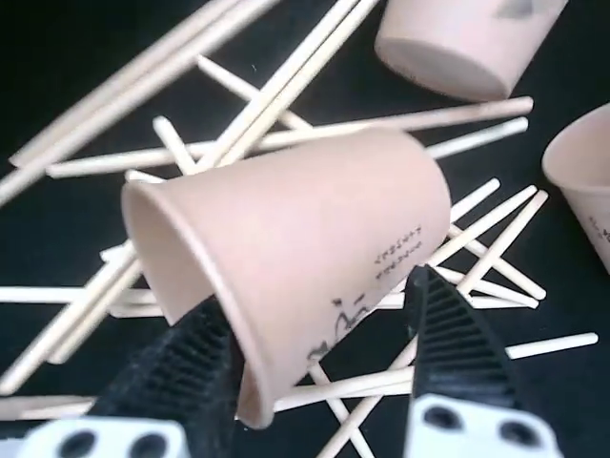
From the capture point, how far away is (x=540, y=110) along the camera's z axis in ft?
0.671

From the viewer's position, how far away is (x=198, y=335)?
0.102 metres

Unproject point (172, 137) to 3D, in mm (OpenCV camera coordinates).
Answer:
(-55, -36, 168)

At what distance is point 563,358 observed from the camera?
22.5 centimetres

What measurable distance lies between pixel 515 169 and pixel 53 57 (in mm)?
201

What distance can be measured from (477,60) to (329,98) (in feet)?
0.205

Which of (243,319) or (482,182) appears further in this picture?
(482,182)

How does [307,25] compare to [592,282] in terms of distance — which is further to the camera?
[592,282]

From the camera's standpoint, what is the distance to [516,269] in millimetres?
211

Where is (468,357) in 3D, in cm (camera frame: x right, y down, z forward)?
(3.3, 2.7, 9.2)

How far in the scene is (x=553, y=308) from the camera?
0.220m

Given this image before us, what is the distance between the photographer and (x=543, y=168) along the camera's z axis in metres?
0.207

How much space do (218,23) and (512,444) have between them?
0.547 ft

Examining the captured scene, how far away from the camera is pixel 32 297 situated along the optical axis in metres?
0.164

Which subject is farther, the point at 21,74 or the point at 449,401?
the point at 21,74

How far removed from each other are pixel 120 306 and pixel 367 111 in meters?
0.131

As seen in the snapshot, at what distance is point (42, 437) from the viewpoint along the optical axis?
0.237 ft

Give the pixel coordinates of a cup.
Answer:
[285, 219]
